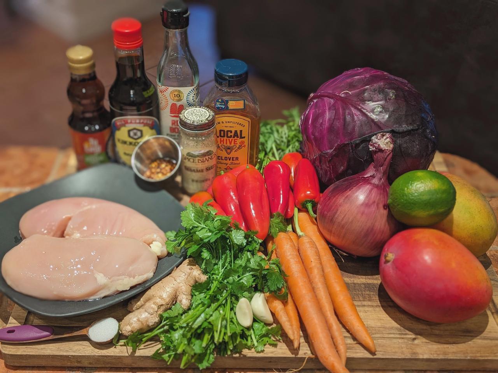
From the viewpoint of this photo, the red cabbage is thirty-one inches away.
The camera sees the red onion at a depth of thirty inches.
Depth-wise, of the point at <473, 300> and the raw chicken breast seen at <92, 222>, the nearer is the point at <473, 300>.
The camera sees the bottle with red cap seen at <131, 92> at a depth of thirty-five inches.
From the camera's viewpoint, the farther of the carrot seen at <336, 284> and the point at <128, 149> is the point at <128, 149>.
